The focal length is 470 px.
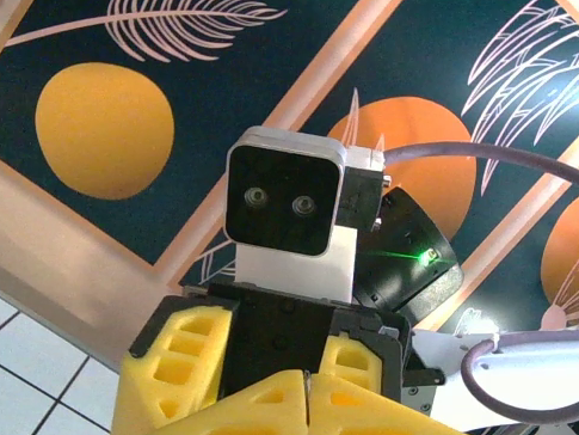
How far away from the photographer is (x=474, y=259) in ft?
2.253

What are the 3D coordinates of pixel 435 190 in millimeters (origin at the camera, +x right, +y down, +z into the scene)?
(204, -38, 658)

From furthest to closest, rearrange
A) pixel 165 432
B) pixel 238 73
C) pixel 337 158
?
1. pixel 238 73
2. pixel 337 158
3. pixel 165 432

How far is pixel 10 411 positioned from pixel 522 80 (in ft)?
2.340

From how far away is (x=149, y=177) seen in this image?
2.093 feet

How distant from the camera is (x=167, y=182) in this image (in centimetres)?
64.1

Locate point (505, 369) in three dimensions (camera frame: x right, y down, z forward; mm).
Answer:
(144, 101, 309)

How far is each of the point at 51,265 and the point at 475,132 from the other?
24.20 inches

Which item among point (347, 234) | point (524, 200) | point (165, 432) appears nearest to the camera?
point (165, 432)

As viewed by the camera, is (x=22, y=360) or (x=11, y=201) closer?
(x=22, y=360)

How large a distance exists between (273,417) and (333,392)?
13 millimetres

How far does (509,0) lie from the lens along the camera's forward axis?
599mm

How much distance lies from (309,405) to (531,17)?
67.8 cm

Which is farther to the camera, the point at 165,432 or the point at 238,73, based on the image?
the point at 238,73

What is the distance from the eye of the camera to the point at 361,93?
0.622 meters

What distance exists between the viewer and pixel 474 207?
66.7cm

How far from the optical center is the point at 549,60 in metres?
0.620

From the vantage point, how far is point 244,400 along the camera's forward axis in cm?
7.8

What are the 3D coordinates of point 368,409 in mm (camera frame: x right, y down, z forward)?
(13, 31, 74)

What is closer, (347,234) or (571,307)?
(347,234)

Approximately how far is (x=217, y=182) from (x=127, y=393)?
1.726 feet

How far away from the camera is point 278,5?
592 millimetres

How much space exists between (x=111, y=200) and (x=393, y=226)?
48.8 cm
